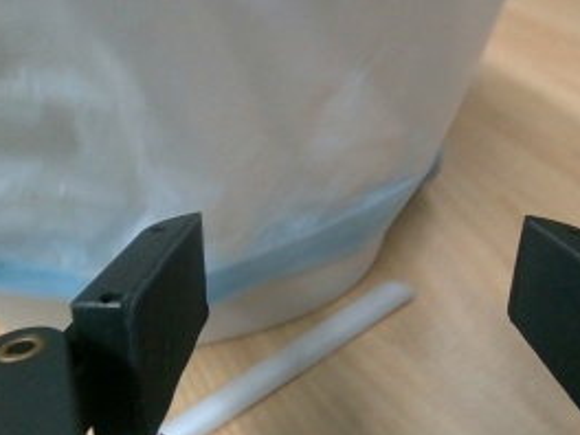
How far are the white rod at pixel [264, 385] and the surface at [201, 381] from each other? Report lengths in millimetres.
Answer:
About 26 millimetres
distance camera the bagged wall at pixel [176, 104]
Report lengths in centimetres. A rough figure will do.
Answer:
About 10 centimetres
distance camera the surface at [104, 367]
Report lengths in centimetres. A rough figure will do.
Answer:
About 7 centimetres
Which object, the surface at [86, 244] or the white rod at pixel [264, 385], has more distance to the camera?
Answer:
The white rod at pixel [264, 385]
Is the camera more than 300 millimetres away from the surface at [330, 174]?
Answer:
No
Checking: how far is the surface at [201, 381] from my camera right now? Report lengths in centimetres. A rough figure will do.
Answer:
About 19 centimetres
